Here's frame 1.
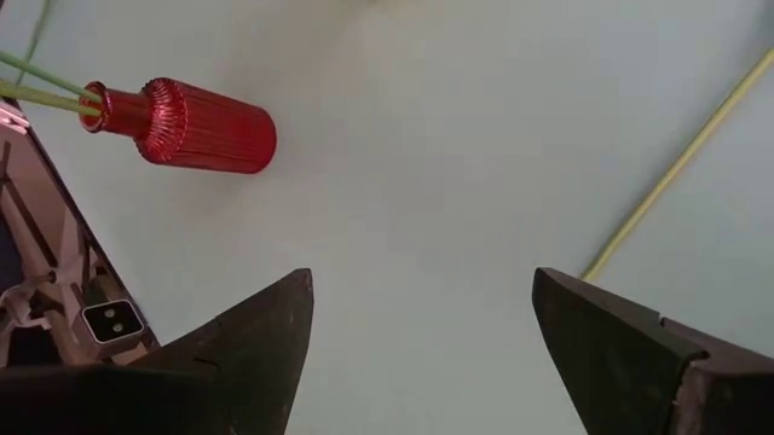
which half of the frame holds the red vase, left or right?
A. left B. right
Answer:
A
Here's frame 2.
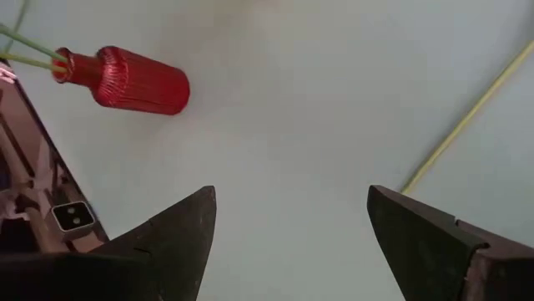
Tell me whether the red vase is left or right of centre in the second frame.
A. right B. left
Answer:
B
